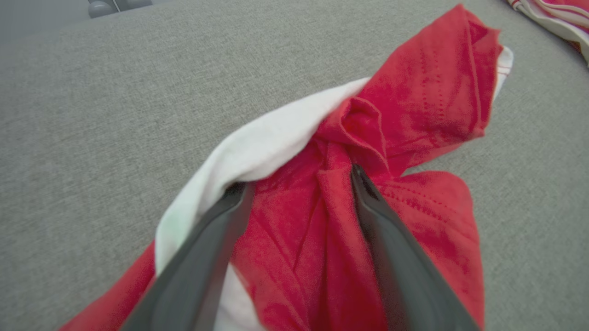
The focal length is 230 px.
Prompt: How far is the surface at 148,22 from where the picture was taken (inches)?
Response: The depth is 6.7 in.

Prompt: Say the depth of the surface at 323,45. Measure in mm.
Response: It's about 170 mm away.

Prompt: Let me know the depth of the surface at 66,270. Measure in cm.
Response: It's roughly 8.6 cm from the lens.

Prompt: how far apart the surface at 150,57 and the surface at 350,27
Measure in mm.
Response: The distance is about 156 mm.

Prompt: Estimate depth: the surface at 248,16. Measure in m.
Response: Its depth is about 0.185 m.

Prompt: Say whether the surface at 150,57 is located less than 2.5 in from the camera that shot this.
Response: no

